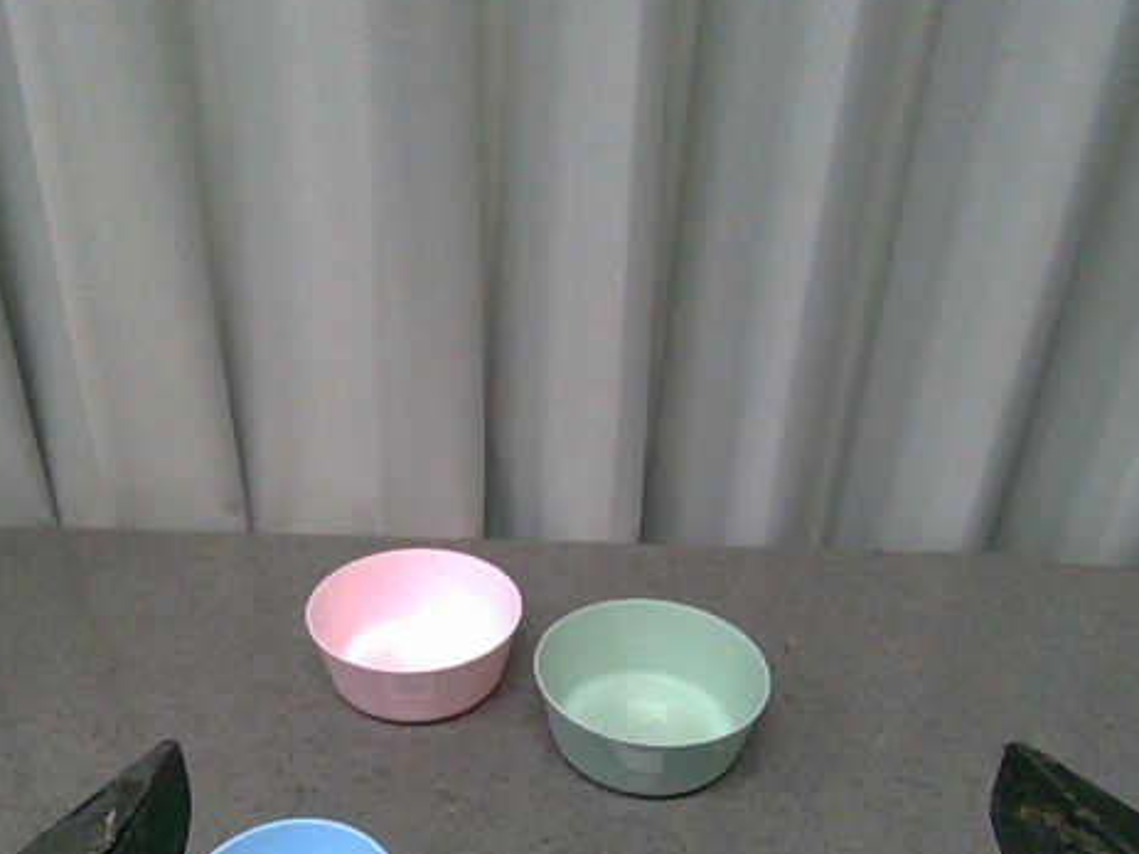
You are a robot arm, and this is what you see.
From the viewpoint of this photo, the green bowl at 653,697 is 21.3 inches away.
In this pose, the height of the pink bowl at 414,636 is 1.7 inches.
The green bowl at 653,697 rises 1.7 inches from the work surface.
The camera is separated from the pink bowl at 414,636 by 23.4 inches.
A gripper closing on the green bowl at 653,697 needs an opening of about 4.7 inches.
